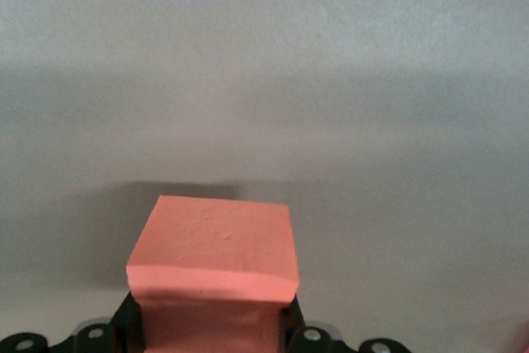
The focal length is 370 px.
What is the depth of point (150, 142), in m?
0.215
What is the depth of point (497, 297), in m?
0.273
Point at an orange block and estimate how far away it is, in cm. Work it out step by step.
Pixel: (211, 269)
Endpoints: (131, 291), (289, 302)
Size in the image = √((289 − 131)² + (302 − 291)²) = 158 px
Real size ≈ 5.7 cm
Depth = focal length × real size ÷ size in the image = 370 × 5.7 ÷ 158 = 13.3 cm
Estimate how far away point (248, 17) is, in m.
0.200
